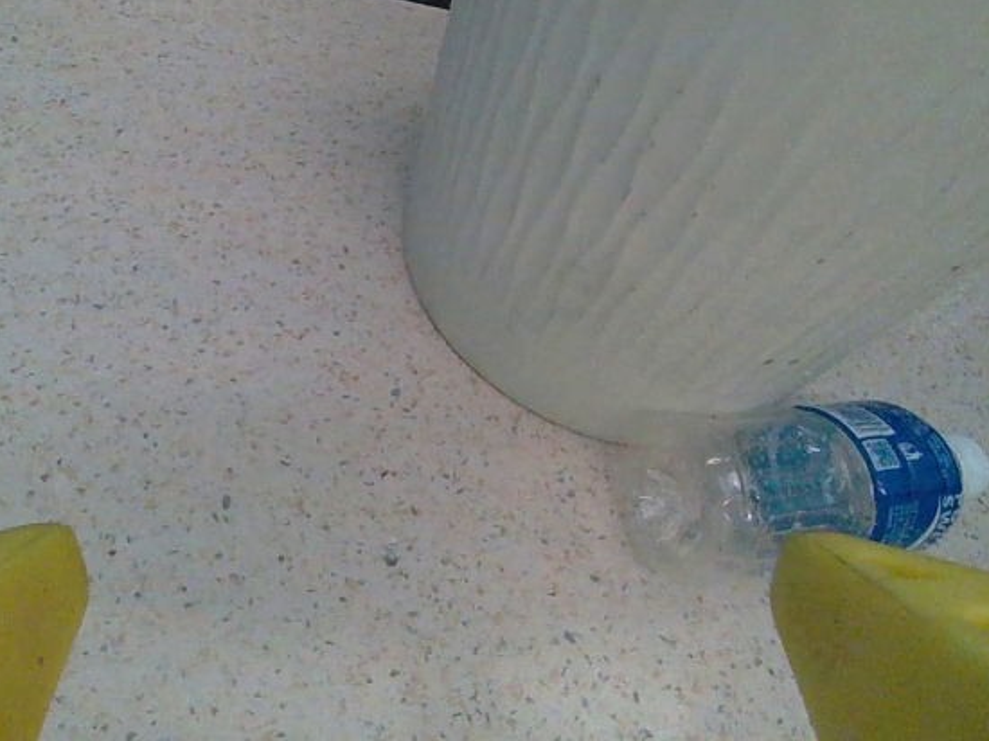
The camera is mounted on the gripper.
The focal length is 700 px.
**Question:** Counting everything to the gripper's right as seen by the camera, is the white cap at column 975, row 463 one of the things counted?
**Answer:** yes

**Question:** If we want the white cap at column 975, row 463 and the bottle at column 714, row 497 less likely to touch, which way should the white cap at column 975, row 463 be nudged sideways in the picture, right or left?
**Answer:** right

